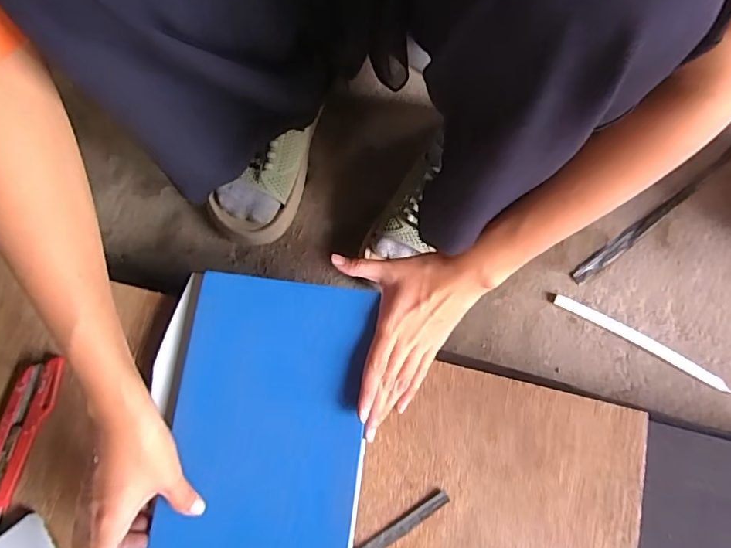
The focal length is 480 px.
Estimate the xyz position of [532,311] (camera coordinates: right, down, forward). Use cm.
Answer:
(18.4, 3.9, 52.4)

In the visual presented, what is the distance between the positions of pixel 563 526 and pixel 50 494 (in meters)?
0.42

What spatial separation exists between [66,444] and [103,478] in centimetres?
13.0

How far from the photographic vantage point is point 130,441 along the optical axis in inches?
12.59

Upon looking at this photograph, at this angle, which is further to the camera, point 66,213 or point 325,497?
point 325,497

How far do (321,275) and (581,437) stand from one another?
29.5cm

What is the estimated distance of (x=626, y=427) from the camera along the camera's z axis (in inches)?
16.17

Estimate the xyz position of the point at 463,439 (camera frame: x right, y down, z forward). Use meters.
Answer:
(0.084, 0.139, 0.415)

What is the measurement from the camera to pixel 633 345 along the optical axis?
1.666 feet

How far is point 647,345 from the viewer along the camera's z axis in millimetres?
508

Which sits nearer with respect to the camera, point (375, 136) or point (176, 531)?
point (176, 531)

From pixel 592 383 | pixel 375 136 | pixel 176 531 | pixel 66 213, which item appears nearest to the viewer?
pixel 66 213

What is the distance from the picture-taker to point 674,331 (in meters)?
0.51

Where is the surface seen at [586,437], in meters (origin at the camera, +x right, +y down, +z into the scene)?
(0.188, 0.137, 0.410)

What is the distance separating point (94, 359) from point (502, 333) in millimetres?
381

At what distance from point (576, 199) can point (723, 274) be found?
0.32m

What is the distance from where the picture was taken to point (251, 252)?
0.54 metres

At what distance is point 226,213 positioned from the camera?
20.02 inches

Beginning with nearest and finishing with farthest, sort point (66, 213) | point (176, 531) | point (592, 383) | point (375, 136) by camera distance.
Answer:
point (66, 213) → point (176, 531) → point (592, 383) → point (375, 136)

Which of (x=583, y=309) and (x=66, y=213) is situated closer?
(x=66, y=213)

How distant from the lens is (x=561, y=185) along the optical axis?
0.33 m

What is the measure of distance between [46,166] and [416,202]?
1.012 feet

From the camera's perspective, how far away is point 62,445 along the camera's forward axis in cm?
42.0
